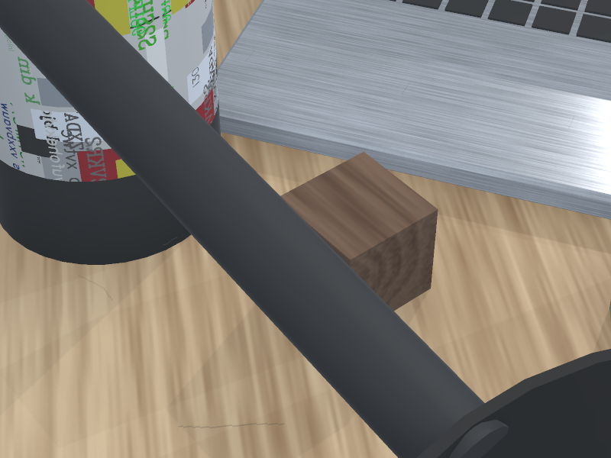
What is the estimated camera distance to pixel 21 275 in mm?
469

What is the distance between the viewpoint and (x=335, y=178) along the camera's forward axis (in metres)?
0.449

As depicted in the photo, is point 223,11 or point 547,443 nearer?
point 547,443

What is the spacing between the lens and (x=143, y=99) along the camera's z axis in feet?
1.060

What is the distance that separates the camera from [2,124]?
43.8 centimetres

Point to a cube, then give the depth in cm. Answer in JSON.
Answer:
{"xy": [373, 226], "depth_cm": 43.2}

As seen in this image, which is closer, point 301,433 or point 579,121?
point 301,433

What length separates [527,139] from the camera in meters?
0.504

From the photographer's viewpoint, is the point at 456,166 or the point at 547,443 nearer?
the point at 547,443

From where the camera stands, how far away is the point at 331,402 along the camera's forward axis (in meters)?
0.427

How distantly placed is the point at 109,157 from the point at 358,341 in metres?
0.176

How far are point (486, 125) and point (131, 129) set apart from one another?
0.723ft

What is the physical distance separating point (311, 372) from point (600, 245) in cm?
12.1

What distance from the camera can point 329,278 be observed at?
0.972 feet

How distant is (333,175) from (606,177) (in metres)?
0.109

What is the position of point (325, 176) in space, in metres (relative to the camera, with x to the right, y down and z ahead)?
(0.007, -0.018, 0.450)

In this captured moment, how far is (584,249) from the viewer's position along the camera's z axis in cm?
47.8

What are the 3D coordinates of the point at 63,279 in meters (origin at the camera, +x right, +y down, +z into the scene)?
(-0.086, 0.018, 0.467)
